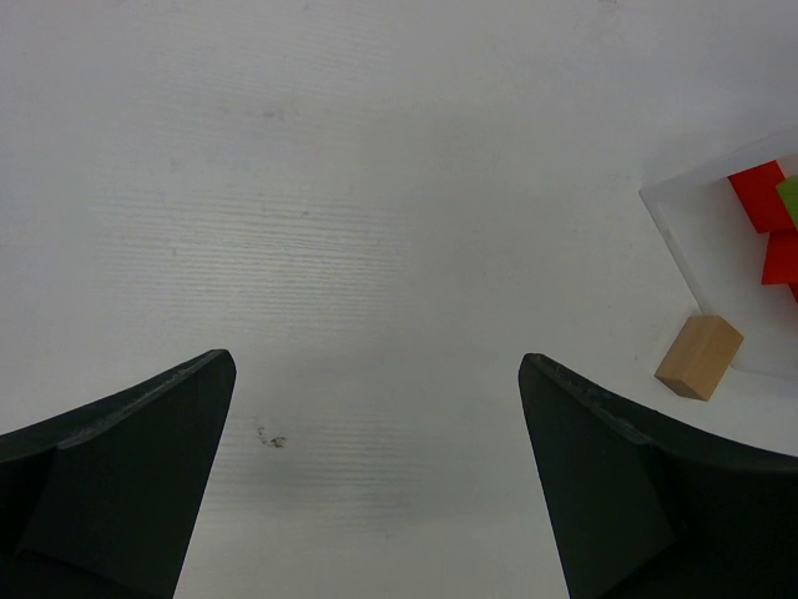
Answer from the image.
Query: Give the distance from the end effector fingertips to the lime green block at (788, 187). Answer in metres.
Result: 0.321 meters
Query: how far ahead along the gripper direction is the bright red wooden block at (754, 184)
Answer in metres.
Result: 0.192 meters
Query: Camera view: the bright red wooden block at (754, 184) left or right of the gripper?
Result: right
Query: How far must I push the gripper forward so the fingertips line up with the plain tan wooden block at (700, 356)? Answer in metres.
Result: 0.087 meters
Query: Where does the plain tan wooden block at (700, 356) sit, left or right, with respect to the gripper?
Result: right
